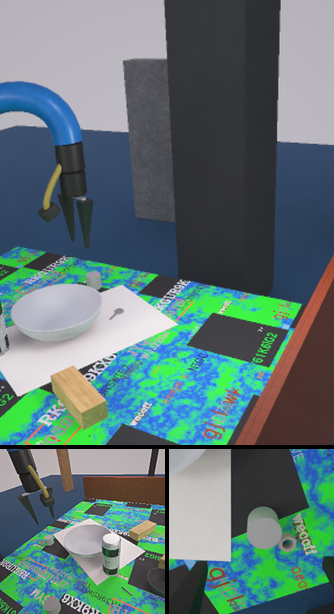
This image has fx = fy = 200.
(1) How far is the spot at (248, 590) from where the picture was taken?
Solution: ~27.6cm
(2) The spot at (238, 582) or the cylinder at (263, 528), farther from camera?
Solution: the spot at (238, 582)
(3) If you measured from the camera, would the spot at (265, 588) or the spot at (287, 525) be closer?
Solution: the spot at (287, 525)
(4) Depth reading at the nut at (288, 546)?
Solution: ~24.0cm
(5) Find the depth of the spot at (306, 579).
Solution: ~26.7cm
(6) How far off is the spot at (296, 466) from whoever took this picture?
Solution: ~20.6cm
(7) What distance is there between the cylinder at (263, 528) and the nut at (288, 546)?
Solution: ~5.7cm
(8) In this picture, how far from the camera is the spot at (220, 534)?
Solution: ~23.8cm
